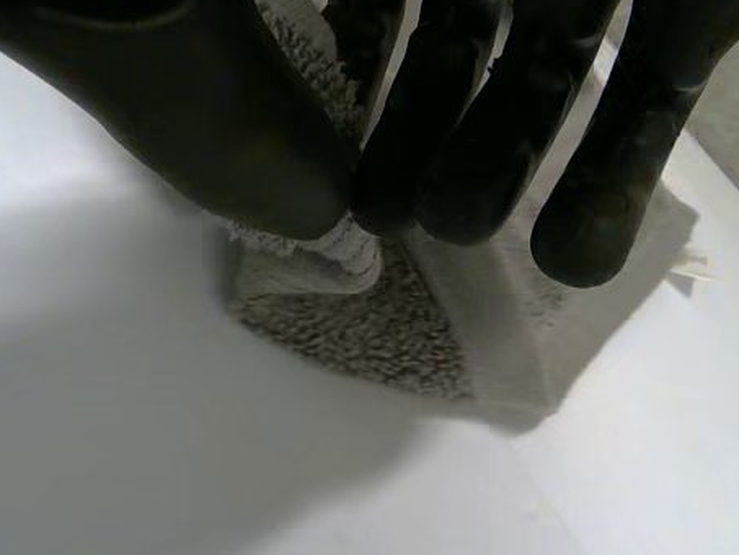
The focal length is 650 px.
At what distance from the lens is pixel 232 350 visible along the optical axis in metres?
0.146

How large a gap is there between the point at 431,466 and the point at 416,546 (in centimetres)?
2.2

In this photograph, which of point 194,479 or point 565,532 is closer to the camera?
point 194,479

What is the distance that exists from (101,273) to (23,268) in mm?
15

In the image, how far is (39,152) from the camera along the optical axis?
0.480 ft

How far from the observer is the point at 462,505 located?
161 mm

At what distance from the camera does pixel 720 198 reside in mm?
561

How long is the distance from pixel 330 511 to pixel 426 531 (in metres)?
0.026

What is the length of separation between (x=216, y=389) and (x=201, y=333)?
0.013 metres

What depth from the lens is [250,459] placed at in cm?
13.5

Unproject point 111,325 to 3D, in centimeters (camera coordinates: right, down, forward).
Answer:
(-5.4, 1.0, 13.4)

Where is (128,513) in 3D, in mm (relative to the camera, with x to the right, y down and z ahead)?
(-44, 43, 117)

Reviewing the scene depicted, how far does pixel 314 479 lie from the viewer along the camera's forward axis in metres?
0.141

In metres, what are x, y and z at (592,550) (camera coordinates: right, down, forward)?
(0.066, 0.081, 0.186)

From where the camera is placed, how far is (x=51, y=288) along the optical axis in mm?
132

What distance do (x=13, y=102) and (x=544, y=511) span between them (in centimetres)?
17.2

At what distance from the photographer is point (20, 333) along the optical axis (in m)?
0.124

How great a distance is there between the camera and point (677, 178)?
522 mm

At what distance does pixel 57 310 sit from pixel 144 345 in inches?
0.71

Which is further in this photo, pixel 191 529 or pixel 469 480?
pixel 469 480
